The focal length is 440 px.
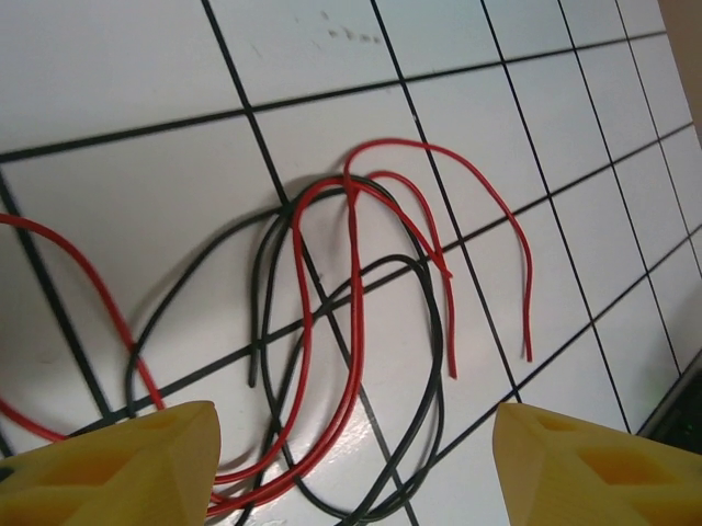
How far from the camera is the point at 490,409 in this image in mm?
257

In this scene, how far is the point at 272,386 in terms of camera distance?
191 mm

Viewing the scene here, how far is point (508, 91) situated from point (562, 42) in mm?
95

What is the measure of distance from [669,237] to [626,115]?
4.76 inches

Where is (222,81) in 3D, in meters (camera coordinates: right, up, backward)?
(-0.057, 0.083, -0.195)

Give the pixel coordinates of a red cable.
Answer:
(359, 332)

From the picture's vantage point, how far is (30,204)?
15.3 centimetres

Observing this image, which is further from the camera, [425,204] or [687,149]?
[687,149]

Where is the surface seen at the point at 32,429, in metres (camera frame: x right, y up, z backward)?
(-0.105, -0.055, -0.143)

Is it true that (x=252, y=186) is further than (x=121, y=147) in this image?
Yes

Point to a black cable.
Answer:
(434, 316)

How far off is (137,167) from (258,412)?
0.113 metres

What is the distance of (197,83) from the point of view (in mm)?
189

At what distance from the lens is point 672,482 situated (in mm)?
62

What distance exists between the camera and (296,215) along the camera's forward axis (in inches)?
7.77

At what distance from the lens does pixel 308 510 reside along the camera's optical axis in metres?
0.192

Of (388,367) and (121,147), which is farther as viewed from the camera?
(388,367)

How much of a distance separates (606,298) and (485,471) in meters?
0.175

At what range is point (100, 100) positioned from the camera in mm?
168
